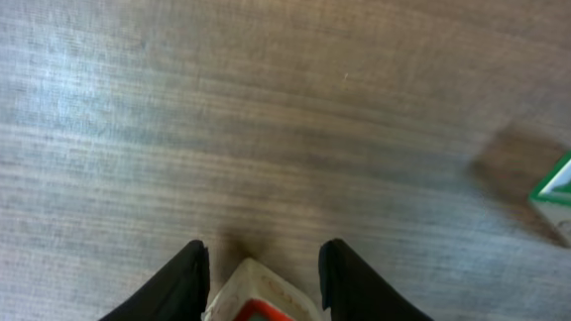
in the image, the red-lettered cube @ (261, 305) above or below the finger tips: below
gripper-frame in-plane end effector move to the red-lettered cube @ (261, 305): 0.1 inches left, 0.4 inches down
